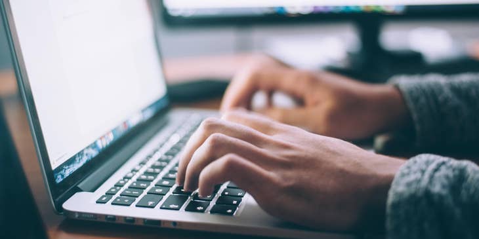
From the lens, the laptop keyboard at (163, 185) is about 21.3 inches away.
